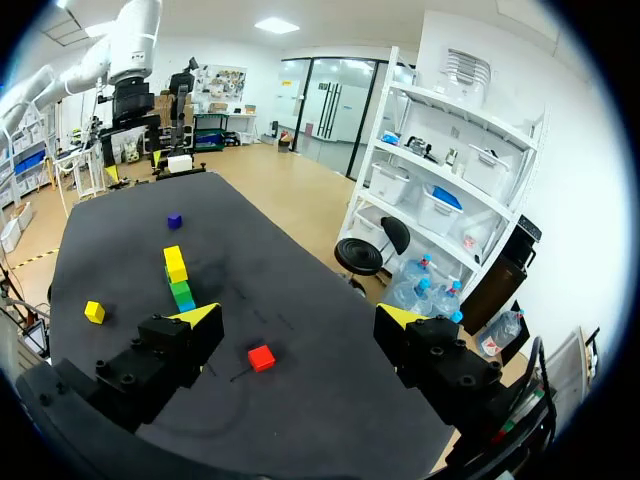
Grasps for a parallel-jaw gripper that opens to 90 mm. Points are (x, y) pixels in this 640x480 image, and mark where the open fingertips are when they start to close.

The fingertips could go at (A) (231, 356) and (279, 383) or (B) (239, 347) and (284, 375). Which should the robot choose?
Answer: B

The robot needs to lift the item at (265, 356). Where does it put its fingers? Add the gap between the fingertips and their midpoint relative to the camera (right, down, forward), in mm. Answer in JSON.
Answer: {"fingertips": [[245, 366], [276, 355]], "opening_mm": 54, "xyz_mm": [-72, 201, 283]}

